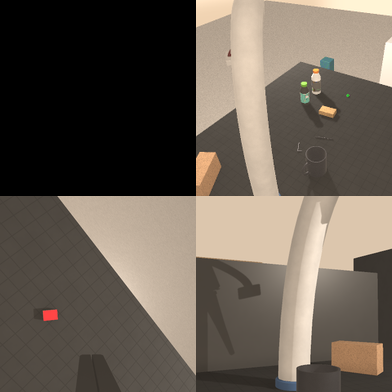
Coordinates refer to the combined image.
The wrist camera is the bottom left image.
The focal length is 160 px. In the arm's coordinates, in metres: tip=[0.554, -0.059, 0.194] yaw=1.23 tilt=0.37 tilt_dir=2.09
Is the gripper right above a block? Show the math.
Block: at (50, 315)
Going straight down, the gripper lands at: (49, 315)
Gap right in the image: about 0.002 m
Gap up in the image: about 0.001 m
Image right, in the arm's axes = (cos(yaw), sin(yaw)) = (cos(1.23), sin(1.23)) = (0.334, 0.942)
Image up, in the arm's axes = (-sin(yaw), cos(yaw)) = (-0.942, 0.334)
Move = gap right * image right + gap up * image up = 0.002 * (0.334, 0.942) + 0.001 * (-0.942, 0.334) = (0.000, 0.002) m
Target = tip + move = (0.554, -0.059) + (0.000, 0.002) = (0.554, -0.057) m
Distance to move = sqrt(0.000^2 + 0.002^2) = 0.002 m
Lined up (within 0.02 m)? 0.002 < 0.02, so yes
